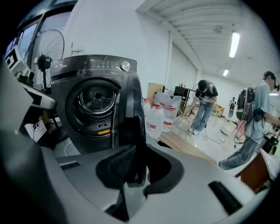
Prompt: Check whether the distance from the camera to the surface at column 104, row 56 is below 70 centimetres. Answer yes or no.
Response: yes

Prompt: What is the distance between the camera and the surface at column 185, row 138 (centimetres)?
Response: 126.9 centimetres

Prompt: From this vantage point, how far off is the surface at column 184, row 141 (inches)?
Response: 41.6 inches

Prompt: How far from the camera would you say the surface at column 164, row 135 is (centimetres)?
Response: 114.8 centimetres

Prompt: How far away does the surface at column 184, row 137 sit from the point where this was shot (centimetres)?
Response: 130.2 centimetres

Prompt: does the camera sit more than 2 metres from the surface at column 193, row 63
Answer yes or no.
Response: yes

